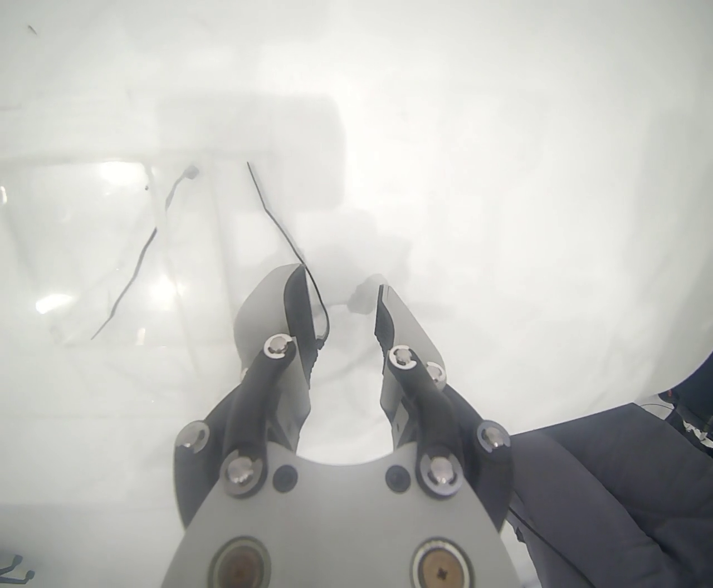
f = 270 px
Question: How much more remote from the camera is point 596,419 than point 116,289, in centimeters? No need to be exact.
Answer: About 40 cm.

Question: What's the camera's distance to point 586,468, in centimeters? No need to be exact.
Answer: About 50 cm.

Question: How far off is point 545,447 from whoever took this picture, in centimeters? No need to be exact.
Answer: About 50 cm.

